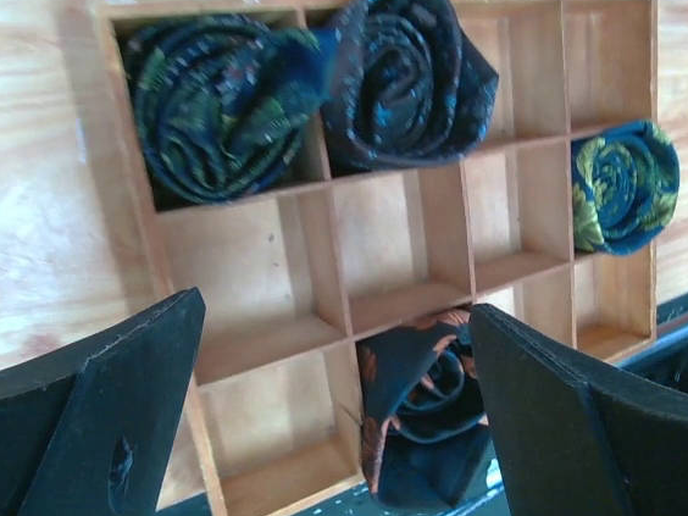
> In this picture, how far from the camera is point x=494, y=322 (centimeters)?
~12.7 cm
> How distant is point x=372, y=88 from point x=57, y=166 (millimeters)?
~155 mm
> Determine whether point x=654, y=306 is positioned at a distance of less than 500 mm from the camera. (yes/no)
yes
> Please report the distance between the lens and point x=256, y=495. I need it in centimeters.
~27.1 cm
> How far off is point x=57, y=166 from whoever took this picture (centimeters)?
~22.4 cm
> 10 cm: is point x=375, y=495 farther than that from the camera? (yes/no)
yes
